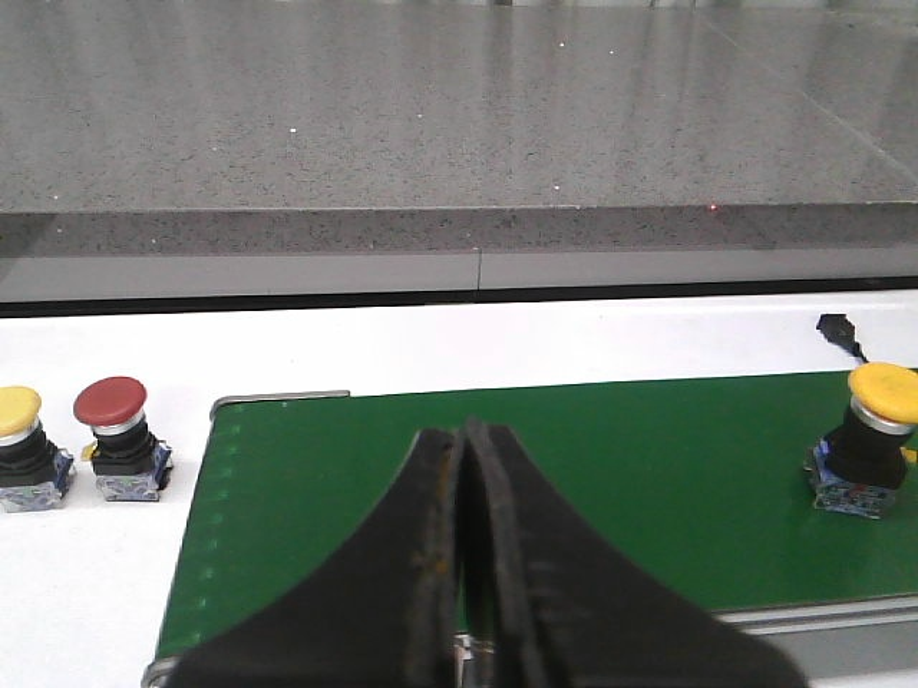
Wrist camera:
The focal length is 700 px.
1. Quick check: the red button seen at column 112, row 400 wider than 0.8 in?
A) Yes
B) No
A)
2. Tell me how far it is between the yellow button seen at column 884, row 387 and the red button seen at column 112, row 400.
A) 15.9 in
B) 8.2 in
A)
3. which is deeper the yellow button seen at column 884, row 387 or the red button seen at column 112, row 400
A) the yellow button
B) the red button
B)
